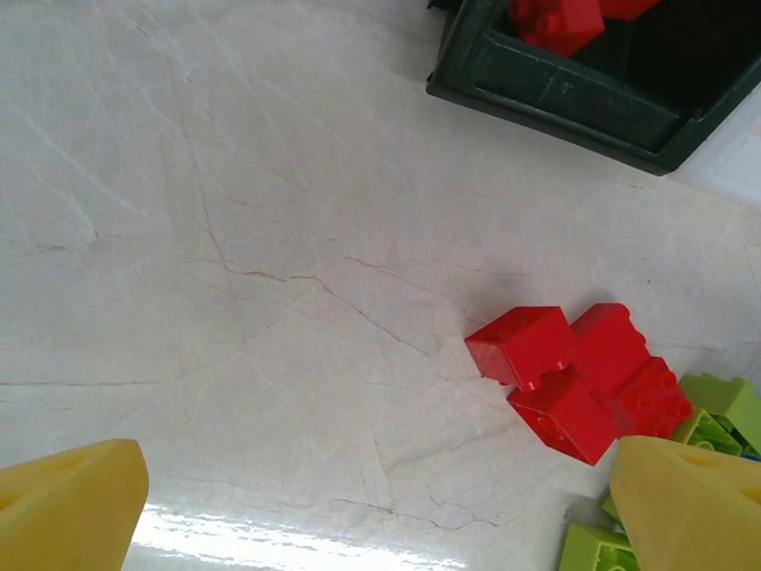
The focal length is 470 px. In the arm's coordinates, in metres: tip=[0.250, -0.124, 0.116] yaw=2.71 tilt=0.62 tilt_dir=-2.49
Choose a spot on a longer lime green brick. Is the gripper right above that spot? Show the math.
Longer lime green brick: pixel (733, 403)
Spot straight below the gripper: (297, 394)
Error right in the picture ≈ 0.192 m
Error up in the picture ≈ -0.010 m
Picture right, in the arm's axes = (cos(yaw), sin(yaw)) = (cos(2.71), sin(2.71)) = (-0.908, 0.418)
Picture up, in the arm's axes = (-sin(yaw), cos(yaw)) = (-0.418, -0.908)
Move = error right * picture right + error up * picture up = 0.192 * (-0.908, 0.418) + (-0.010) * (-0.418, -0.908) = (-0.170, 0.089) m
New position = tip + move = (0.250, -0.124) + (-0.170, 0.089) = (0.080, -0.035) m
Distance to move = sqrt((-0.170)^2 + 0.089^2) = 0.192 m
Lined up (within 0.02 m)? 0.192 >= 0.02, so no
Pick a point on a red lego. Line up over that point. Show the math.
Red lego: pixel (561, 26)
Spot straight below the gripper: (297, 394)
Error right in the picture ≈ 0.102 m
Error up in the picture ≈ 0.151 m
Picture right, in the arm's axes = (cos(yaw), sin(yaw)) = (cos(2.71), sin(2.71)) = (-0.908, 0.418)
Picture up, in the arm's axes = (-sin(yaw), cos(yaw)) = (-0.418, -0.908)
Move = error right * picture right + error up * picture up = 0.102 * (-0.908, 0.418) + 0.151 * (-0.418, -0.908) = (-0.156, -0.094) m
New position = tip + move = (0.250, -0.124) + (-0.156, -0.094) = (0.094, -0.218) m
Distance to move = sqrt((-0.156)^2 + (-0.094)^2) = 0.182 m
Lined up before the move (within 0.02 m)? 0.182 >= 0.02, so no
